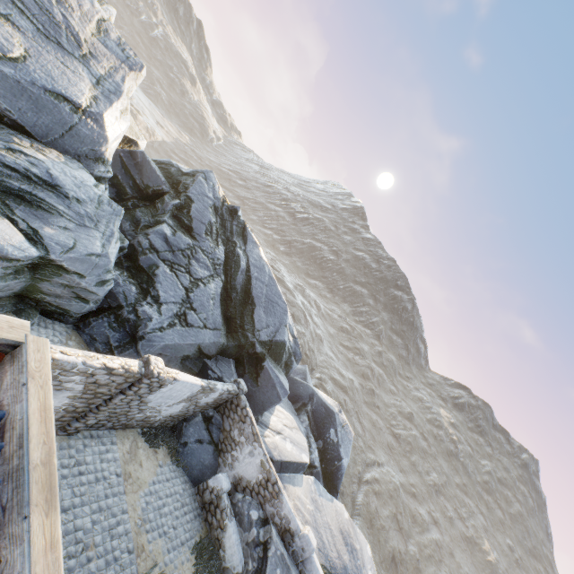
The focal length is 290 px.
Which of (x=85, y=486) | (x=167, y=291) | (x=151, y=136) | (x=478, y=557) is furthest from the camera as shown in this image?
(x=151, y=136)

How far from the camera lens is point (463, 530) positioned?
49000 millimetres

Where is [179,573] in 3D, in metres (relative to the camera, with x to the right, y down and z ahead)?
(-3.35, 8.95, 8.97)

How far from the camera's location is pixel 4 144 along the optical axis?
872 cm

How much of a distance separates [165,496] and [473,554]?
205 ft

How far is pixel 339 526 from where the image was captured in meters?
15.6

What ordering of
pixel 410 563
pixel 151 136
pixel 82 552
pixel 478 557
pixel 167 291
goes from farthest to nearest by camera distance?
pixel 151 136 → pixel 478 557 → pixel 410 563 → pixel 167 291 → pixel 82 552

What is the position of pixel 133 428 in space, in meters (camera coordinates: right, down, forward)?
(-5.62, 5.16, 10.48)

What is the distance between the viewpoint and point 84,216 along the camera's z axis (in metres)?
9.87

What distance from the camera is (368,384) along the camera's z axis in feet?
186

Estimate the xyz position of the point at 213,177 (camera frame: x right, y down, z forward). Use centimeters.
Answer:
(-460, -683, 1784)

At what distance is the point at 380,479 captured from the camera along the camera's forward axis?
38031 mm

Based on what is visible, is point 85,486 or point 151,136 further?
point 151,136

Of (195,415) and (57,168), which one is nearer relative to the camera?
(57,168)

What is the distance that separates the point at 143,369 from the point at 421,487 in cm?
5637

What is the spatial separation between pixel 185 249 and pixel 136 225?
9.19ft

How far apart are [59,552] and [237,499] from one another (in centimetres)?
1248

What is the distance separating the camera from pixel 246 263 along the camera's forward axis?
1723 cm

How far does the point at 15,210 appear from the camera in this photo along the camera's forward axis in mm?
8117

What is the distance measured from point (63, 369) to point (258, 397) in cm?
1089

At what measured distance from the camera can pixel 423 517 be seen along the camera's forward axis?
40812 mm

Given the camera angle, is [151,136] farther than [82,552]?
Yes

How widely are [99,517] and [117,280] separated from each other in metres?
7.67
